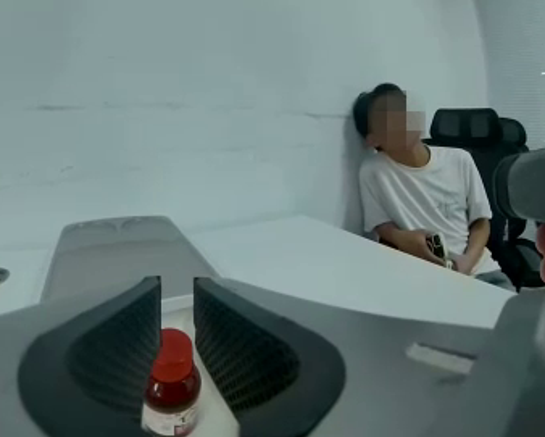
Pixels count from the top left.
Q1. How far is the surface at [271, 207] from me, looking through this camera?
A1. Roughly 74.9 cm.

Q2. From the viewpoint of this shot, is the surface at [315, 57] under 38 cm away? True or false?
A2. False.

Q3. Tell me the depth offset from the surface at [144, 136] to the surface at [215, 176].
A3. Roughly 14.4 cm.

Q4. Camera-to-surface at [203, 63] range?
A4. Roughly 49.3 cm.

Q5. What's the distance from my viewpoint to the surface at [23, 107]?
A5. Roughly 26.7 cm.

Q6. Please determine how far apart the surface at [203, 63] and the surface at [271, 207] are.
A6. Roughly 44.7 cm.

